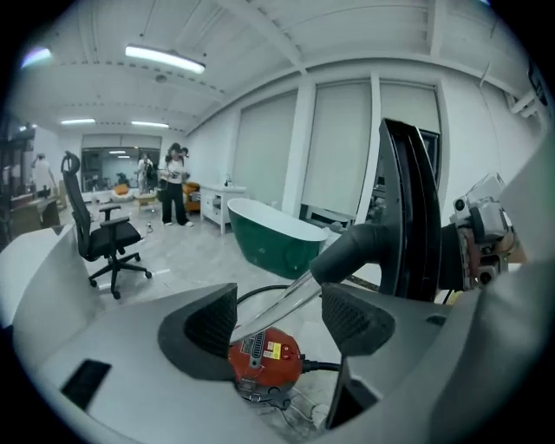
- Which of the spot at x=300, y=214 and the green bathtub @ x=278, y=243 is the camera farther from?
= spot at x=300, y=214
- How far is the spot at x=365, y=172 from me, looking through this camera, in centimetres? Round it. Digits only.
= 132
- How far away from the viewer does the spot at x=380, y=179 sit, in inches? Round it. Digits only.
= 50
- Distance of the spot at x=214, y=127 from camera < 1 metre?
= nope
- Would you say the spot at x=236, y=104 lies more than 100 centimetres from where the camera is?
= yep
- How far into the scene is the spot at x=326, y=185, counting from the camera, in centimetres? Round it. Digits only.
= 161
